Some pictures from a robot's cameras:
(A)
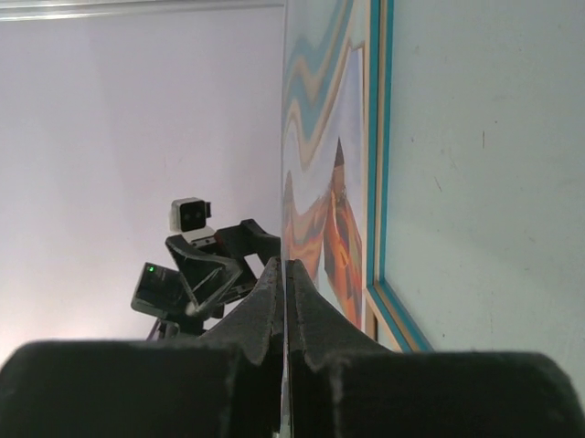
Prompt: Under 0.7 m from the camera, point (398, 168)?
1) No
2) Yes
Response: 2

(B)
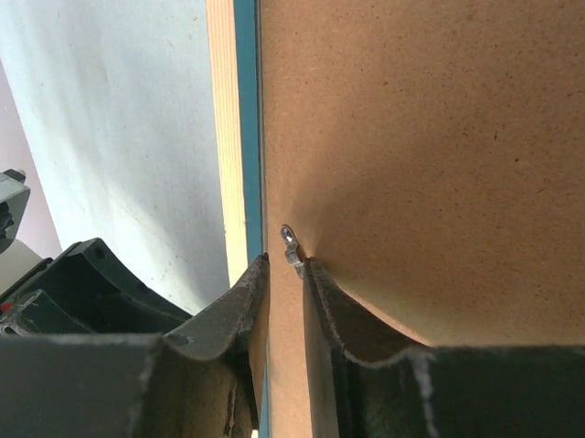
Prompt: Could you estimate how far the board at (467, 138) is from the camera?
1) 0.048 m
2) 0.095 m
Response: 2

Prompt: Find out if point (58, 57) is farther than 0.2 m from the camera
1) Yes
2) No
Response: 1

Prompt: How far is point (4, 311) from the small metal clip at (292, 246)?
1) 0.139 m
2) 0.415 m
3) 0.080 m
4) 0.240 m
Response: 1

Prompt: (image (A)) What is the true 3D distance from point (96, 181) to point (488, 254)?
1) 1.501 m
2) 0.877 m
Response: 2

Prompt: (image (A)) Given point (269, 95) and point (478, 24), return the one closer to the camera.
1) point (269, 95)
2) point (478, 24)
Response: 2

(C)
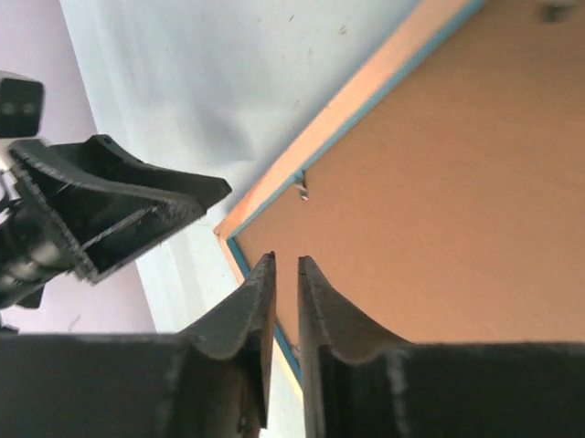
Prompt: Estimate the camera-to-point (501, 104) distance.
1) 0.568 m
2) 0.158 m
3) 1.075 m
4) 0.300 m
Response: 2

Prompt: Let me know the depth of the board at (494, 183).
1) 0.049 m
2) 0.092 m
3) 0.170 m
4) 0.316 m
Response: 3

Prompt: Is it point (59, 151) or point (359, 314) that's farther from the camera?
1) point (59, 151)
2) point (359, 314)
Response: 1

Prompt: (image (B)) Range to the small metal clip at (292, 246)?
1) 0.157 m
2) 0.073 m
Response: 1

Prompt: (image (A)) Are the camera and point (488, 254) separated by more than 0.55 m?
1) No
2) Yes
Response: 1

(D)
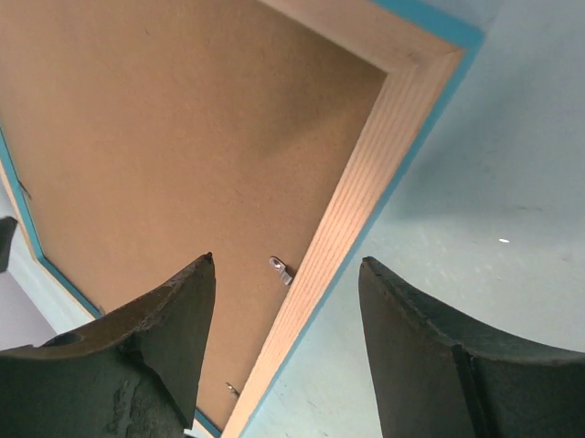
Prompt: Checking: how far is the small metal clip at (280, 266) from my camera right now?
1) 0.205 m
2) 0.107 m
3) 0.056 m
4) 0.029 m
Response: 1

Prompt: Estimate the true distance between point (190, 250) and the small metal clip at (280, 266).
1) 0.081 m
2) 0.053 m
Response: 1

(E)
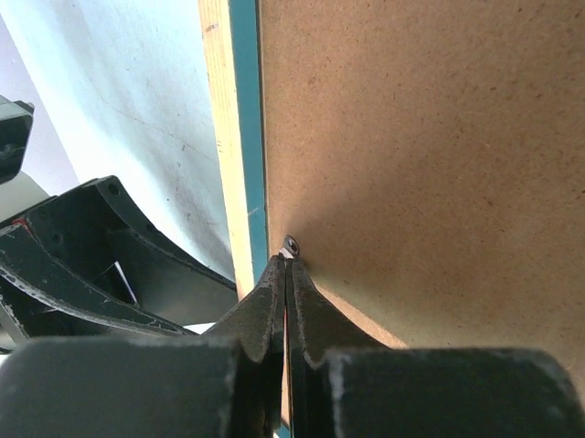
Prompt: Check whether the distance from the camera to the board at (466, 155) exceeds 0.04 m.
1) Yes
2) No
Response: 1

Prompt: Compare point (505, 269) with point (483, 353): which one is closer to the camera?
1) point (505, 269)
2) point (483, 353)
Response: 2

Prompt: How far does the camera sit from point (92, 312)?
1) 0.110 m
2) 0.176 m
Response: 2

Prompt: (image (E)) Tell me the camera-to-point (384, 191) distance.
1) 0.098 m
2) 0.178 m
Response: 1

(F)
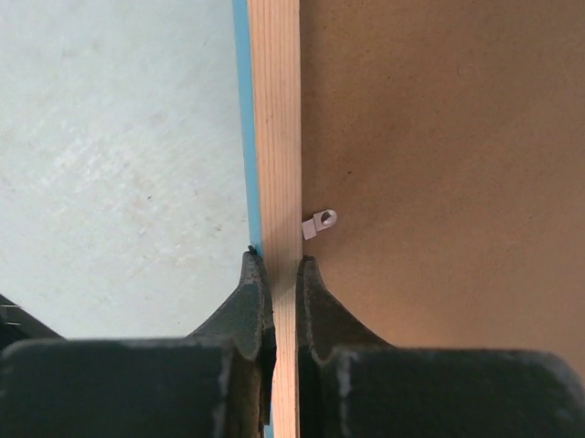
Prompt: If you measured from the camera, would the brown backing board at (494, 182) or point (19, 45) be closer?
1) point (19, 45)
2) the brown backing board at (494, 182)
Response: 1

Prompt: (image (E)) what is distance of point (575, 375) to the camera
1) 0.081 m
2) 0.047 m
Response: 1

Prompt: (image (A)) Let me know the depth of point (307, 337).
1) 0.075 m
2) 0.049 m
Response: 1

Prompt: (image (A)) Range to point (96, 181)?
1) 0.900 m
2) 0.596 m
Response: 1

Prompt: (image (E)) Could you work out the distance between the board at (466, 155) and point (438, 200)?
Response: 0.013 m

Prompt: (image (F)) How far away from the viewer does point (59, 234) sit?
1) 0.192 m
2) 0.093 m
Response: 1

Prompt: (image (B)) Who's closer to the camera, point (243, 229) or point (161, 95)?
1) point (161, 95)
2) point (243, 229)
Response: 2

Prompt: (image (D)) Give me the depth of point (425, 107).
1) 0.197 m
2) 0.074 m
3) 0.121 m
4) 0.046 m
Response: 3

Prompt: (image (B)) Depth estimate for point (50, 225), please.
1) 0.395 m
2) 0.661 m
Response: 2

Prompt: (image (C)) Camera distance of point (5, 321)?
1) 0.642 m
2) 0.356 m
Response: 1

